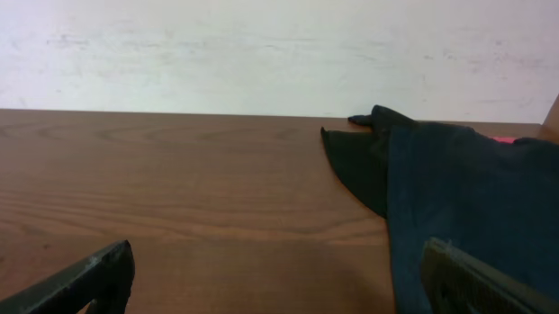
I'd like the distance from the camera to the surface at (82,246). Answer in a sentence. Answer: Its depth is about 306 mm.
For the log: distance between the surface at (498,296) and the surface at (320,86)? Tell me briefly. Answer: Estimated: 550 mm.
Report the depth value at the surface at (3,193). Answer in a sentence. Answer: It's about 375 mm away.
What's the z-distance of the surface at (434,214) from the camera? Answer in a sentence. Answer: The camera is 331 mm from the surface at (434,214).
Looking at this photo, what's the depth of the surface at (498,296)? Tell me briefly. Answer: 64 mm.
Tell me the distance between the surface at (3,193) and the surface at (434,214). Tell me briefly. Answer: Estimated: 541 mm.
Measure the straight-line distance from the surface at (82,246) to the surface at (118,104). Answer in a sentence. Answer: My estimate is 393 mm.
